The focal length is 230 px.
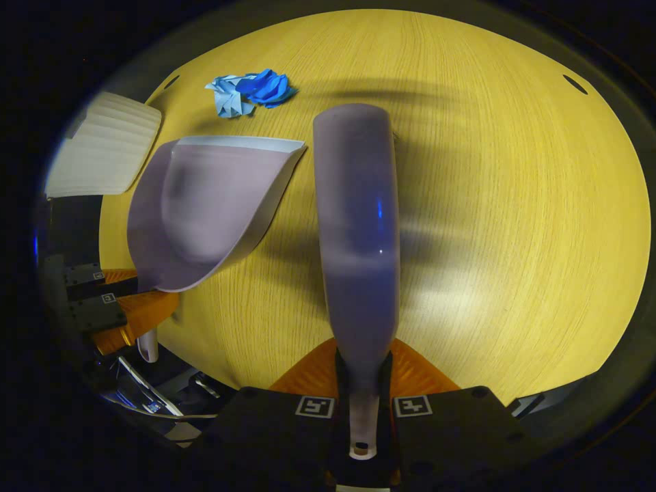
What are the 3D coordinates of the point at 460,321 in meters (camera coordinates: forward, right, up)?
(0.146, 0.104, -0.066)

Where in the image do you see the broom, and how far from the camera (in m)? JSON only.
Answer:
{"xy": [357, 232], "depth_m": 0.087}

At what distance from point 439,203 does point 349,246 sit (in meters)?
0.097

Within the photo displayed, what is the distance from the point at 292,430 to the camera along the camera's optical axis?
0.047 meters

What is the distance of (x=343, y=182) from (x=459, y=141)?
124 mm

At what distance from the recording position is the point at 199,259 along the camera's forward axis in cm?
20.6

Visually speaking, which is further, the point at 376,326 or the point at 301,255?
the point at 301,255

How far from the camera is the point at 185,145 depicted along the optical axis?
20.6cm

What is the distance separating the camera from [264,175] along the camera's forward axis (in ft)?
0.594

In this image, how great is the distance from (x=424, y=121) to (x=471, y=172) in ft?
0.194

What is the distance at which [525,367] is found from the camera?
12.7 cm

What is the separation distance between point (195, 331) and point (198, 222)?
149 millimetres

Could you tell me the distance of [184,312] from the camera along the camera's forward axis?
22.8cm

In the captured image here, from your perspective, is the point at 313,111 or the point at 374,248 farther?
the point at 313,111

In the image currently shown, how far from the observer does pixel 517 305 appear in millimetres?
131

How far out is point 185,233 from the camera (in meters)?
0.211

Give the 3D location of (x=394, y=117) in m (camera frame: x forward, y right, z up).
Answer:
(0.148, 0.049, 0.118)
